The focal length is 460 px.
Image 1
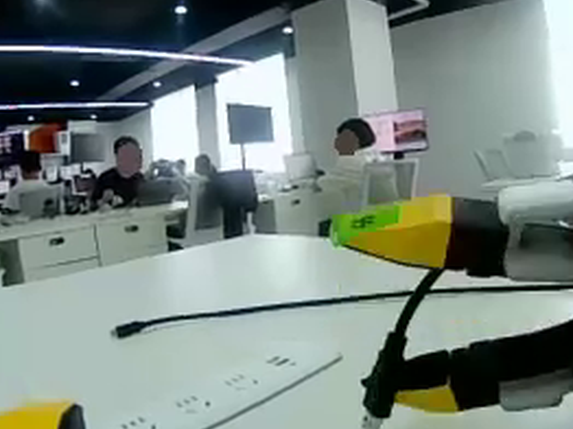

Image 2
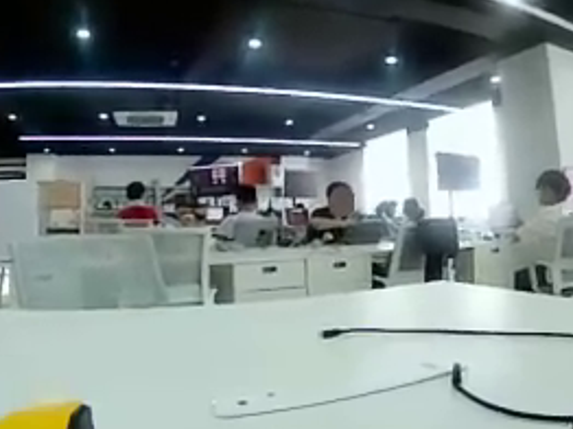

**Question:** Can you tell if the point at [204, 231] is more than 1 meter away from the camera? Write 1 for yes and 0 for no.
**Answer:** 1

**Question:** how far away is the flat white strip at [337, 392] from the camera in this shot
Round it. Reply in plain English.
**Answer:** The depth is 0.5 meters.

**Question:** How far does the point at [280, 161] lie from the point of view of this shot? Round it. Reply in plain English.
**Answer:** 6.2 meters.

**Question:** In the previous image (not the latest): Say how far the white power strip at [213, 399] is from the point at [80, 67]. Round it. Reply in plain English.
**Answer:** Roughly 6.2 meters in a straight line.

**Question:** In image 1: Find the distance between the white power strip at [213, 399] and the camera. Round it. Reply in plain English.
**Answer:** Maybe 0.3 meters.

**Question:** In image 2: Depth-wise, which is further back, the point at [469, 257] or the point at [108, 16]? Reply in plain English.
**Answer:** I think the point at [108, 16].

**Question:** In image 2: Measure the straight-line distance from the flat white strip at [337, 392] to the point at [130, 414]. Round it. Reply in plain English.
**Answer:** Somewhere around 0.2 meters.

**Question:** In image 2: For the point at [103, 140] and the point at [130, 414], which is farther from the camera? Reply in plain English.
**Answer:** I'd go with the point at [103, 140].

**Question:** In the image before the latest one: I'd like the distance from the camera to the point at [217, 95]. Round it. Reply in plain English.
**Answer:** I'd estimate 6.7 meters.

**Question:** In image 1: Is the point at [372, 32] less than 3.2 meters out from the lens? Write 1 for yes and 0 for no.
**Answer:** 0

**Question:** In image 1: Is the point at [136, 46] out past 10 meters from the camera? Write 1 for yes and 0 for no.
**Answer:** 0

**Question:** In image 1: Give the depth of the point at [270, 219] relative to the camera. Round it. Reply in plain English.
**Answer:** Maybe 3.0 meters.

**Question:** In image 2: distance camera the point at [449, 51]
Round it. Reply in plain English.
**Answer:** About 4.7 meters from the camera.

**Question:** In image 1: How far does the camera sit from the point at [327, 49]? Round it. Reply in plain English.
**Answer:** 4.4 meters.

